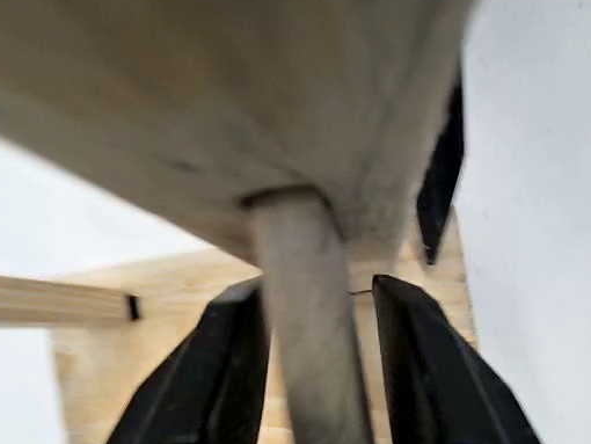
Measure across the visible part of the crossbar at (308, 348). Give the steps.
Physical size ≈ 1.5 cm
Edges: (279, 355), (357, 339)
Size in the image = sqrt((357 - 279)^2 + (355 - 339)^2) = 80 px
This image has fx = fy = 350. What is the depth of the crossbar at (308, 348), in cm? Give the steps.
Distance = focal length * physical size / size in the image = 350 * 1.5 / 80 = 6.6 cm
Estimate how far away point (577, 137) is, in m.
0.174
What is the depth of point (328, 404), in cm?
6.4
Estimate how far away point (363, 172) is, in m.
0.061
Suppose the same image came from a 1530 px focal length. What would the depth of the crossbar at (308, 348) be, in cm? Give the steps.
Distance = focal length * physical size / size in the image = 1530 * 1.5 / 80 = 28.7 cm
